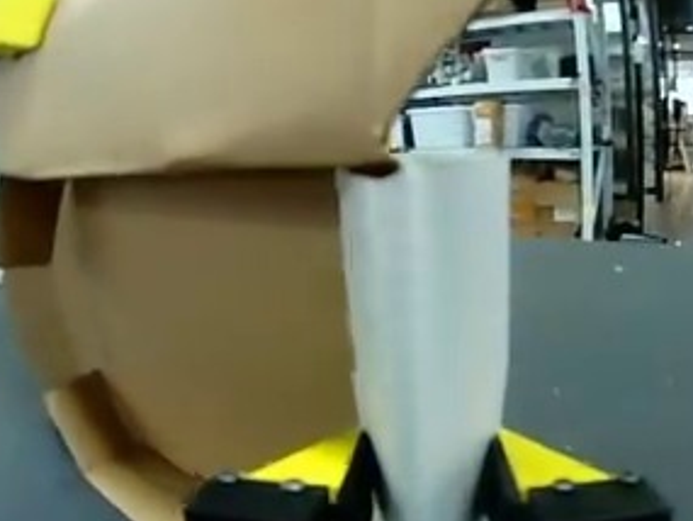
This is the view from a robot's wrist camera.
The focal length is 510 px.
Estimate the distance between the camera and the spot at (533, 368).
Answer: 0.283 metres
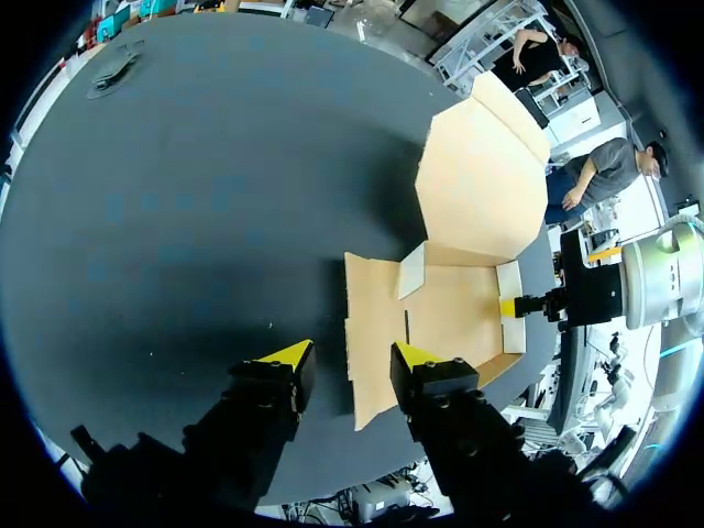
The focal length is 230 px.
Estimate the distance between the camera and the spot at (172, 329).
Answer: 0.120 metres
